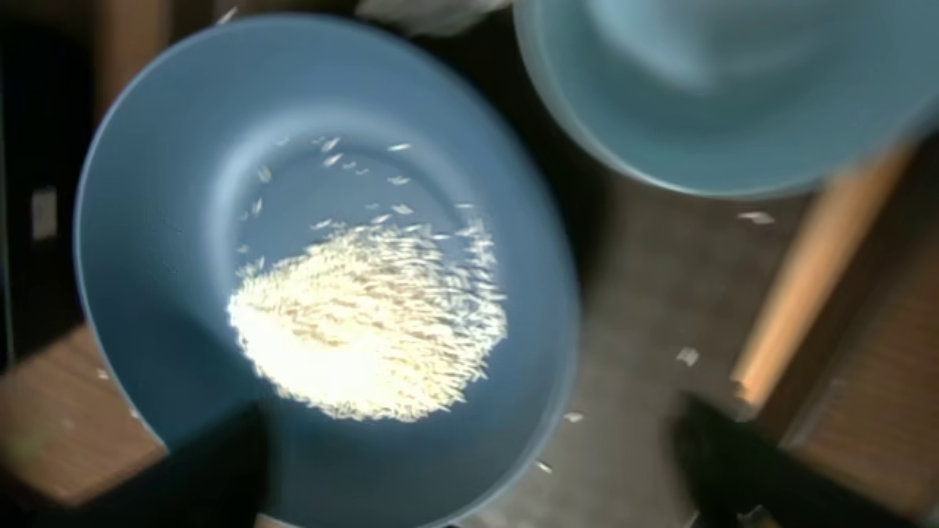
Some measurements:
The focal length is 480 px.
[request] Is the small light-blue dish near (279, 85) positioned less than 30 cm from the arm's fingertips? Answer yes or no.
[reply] Yes.
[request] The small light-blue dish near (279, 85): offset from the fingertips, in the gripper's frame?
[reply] Left 7.1 cm / up 5.7 cm / forward 11.9 cm.
